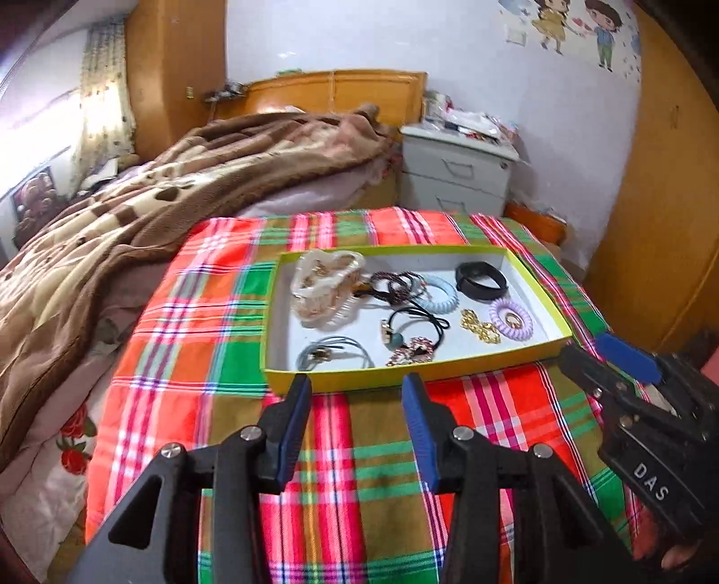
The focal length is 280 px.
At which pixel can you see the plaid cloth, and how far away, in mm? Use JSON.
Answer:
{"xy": [341, 449], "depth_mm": 175}

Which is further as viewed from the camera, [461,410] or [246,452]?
[461,410]

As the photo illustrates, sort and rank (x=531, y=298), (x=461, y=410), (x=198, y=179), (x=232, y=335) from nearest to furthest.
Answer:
(x=461, y=410) < (x=232, y=335) < (x=531, y=298) < (x=198, y=179)

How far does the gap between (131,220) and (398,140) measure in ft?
2.99

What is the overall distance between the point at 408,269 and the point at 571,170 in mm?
1275

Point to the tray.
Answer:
(404,375)

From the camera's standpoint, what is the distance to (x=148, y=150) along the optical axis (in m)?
1.42

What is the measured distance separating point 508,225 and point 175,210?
0.63m

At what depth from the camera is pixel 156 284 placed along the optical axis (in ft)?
1.28

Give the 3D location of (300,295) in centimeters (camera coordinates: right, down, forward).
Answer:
(-4.6, -1.1, 22.9)

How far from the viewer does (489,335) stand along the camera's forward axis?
0.813 ft

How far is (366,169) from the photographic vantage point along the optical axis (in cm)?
74.1

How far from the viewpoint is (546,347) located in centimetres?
20.8

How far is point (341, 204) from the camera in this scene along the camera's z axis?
2.296 feet

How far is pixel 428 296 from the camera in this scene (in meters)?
0.28

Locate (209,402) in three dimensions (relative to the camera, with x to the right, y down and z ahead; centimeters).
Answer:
(-11.8, 7.5, 19.2)

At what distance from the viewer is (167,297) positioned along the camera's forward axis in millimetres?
275

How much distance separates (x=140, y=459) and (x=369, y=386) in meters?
0.20

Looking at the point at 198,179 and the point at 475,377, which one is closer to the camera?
the point at 475,377
